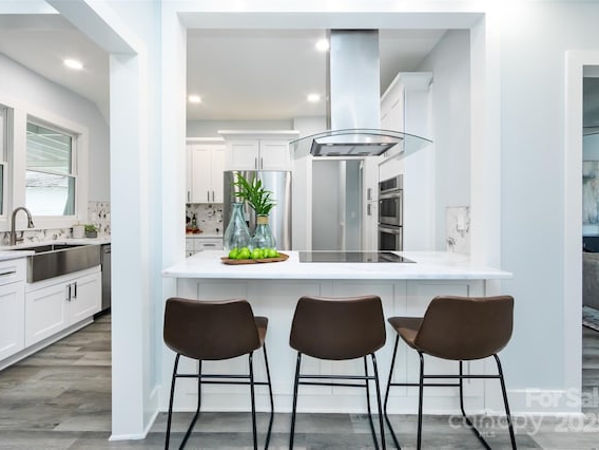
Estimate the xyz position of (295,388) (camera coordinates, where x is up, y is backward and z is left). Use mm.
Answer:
(-754, -1623, 18)

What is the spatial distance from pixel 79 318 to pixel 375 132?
3.37 meters

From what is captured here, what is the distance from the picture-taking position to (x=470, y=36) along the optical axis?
7.32 feet

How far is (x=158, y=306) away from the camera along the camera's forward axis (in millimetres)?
2096

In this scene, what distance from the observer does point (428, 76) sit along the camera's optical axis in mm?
3039

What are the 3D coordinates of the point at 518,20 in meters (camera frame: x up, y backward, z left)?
(1.21, -2.09, -1.30)

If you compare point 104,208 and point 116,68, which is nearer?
point 116,68

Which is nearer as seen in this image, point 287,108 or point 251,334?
point 251,334

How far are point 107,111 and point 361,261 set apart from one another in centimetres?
448

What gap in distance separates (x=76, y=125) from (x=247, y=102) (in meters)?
2.16

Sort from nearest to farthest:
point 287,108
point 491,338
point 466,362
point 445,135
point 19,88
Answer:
point 491,338 < point 466,362 < point 445,135 < point 19,88 < point 287,108

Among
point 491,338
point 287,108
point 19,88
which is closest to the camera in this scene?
point 491,338

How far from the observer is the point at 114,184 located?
1.87 meters

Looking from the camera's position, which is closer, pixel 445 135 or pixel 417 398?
pixel 417 398

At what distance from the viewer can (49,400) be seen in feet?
7.40

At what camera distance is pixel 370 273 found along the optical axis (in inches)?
72.1

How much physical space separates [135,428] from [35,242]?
2791 millimetres

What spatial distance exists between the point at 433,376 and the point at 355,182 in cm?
388

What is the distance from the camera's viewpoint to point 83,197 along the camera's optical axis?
4.56m

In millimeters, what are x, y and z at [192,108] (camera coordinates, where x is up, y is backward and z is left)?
(1626, -4881, 1496)

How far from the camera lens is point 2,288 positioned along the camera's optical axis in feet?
8.60

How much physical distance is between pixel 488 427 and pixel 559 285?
36.4 inches

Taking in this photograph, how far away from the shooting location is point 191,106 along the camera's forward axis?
4.79 metres
